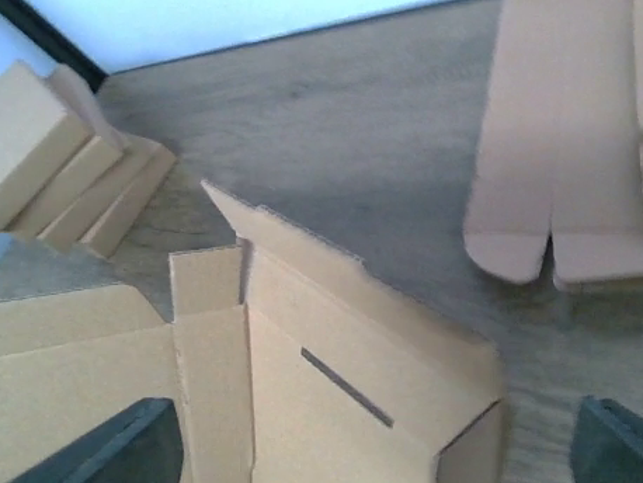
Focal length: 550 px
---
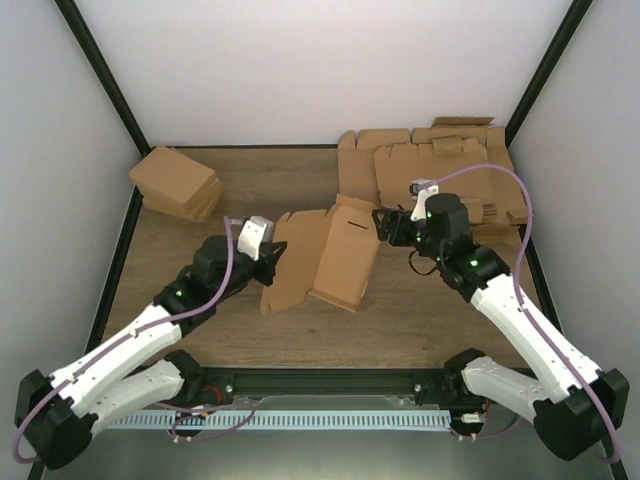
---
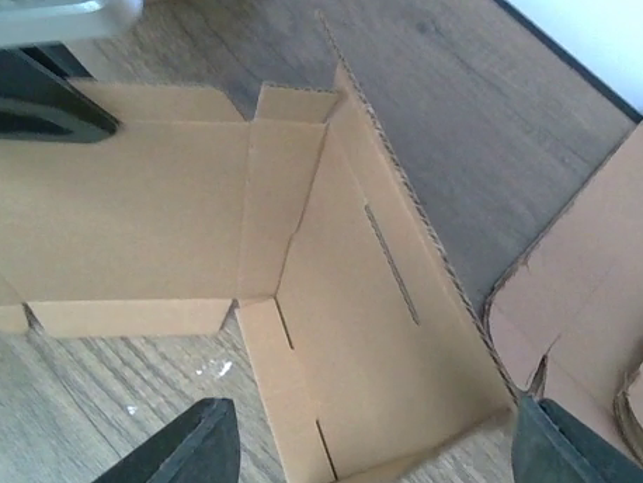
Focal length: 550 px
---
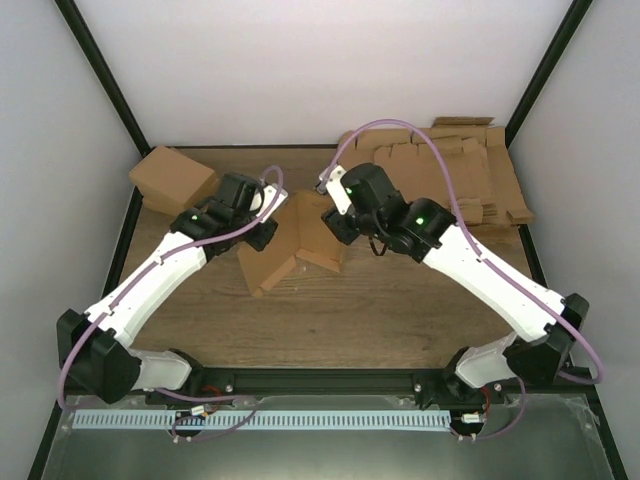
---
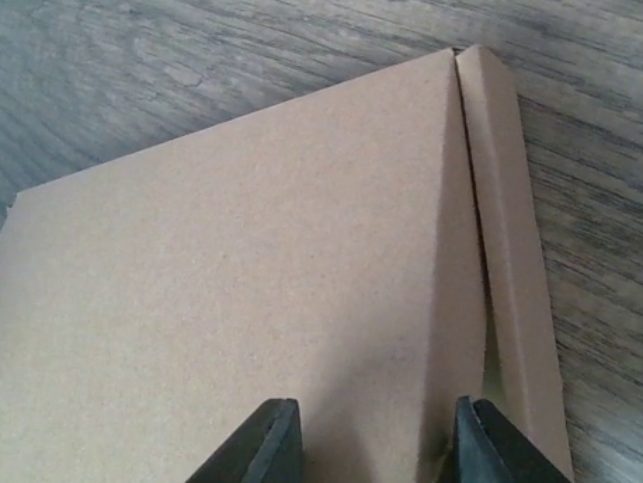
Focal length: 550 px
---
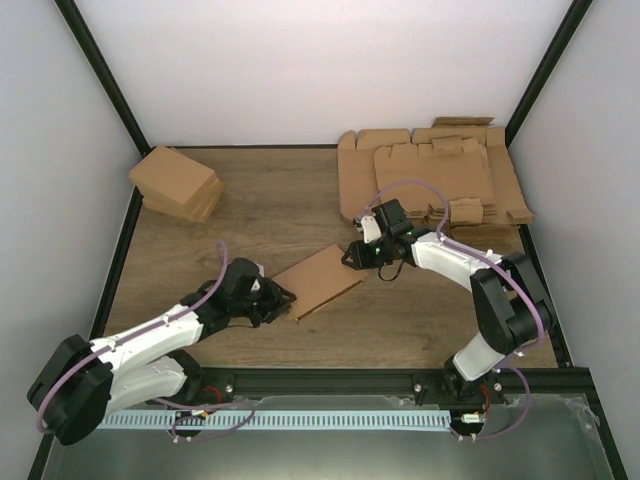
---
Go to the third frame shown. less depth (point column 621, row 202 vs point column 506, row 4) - Point column 621, row 202.
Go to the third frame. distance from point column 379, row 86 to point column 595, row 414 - 0.324m.
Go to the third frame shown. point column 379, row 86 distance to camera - 0.493m.
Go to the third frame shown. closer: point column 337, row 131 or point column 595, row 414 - Point column 337, row 131.
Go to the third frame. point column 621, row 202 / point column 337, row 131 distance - 0.364m.
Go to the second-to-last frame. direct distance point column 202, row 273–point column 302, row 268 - 0.033m.
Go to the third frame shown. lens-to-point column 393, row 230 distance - 0.189m.
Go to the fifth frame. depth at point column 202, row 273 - 0.139m.
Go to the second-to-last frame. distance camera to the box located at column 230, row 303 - 0.129m.
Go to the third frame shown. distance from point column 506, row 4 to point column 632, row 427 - 0.442m.
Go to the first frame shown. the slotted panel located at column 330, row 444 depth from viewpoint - 0.204m.
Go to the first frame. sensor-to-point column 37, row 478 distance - 0.069m.
